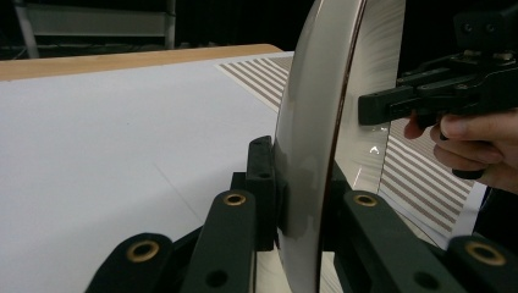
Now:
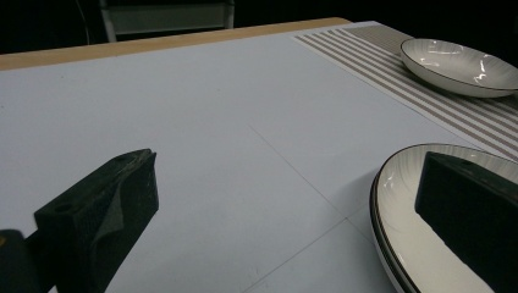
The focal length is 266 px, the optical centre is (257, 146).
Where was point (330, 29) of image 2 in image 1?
[256, 58]
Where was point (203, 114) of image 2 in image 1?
[107, 152]
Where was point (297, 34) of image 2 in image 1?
[223, 62]
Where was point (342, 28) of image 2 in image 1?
[267, 58]
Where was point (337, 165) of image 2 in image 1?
hidden
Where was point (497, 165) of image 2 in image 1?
hidden
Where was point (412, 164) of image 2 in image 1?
hidden
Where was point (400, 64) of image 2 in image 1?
hidden
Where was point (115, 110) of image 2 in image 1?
out of view
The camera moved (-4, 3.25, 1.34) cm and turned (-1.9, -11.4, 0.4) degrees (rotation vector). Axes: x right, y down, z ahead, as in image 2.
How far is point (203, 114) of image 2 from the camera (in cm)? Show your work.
Same point in image 1: (107, 152)
Lens distortion: small
Corrected for the turn = (107, 152) rotated by (1.9, 11.4, -0.4) degrees = (171, 144)
Disparity in x = 171 − 203 = -32 px
Pixels from centre = 171 − 257 = -86 px
Depth = (focal length × move right − pixels from centre × move ahead) ÷ disparity = (266 × (-4) − (-86) × 1.34) ÷ (-32) = (-1064 − (-115.24)) ÷ (-32) = -948.76 ÷ (-32) = 29.6 cm
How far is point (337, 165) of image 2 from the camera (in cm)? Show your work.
Same point in image 1: hidden, so can't triangulate
Depth by eye ≈ 25.2 cm
